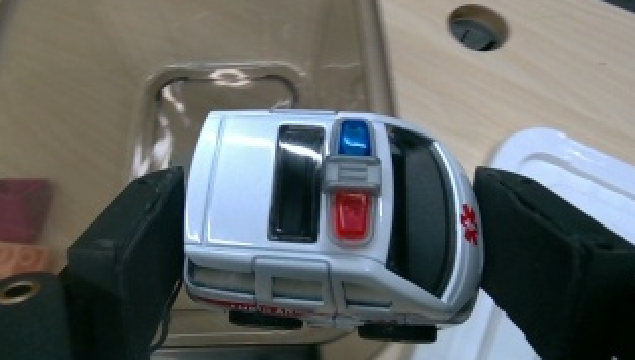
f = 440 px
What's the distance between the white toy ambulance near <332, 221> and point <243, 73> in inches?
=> Around 10.5 inches
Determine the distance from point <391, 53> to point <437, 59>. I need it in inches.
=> Around 1.4 inches
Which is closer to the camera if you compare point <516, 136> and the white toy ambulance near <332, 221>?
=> The white toy ambulance near <332, 221>
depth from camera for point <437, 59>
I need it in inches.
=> Around 13.5 inches
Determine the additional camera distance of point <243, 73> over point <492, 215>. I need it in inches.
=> Around 9.3 inches
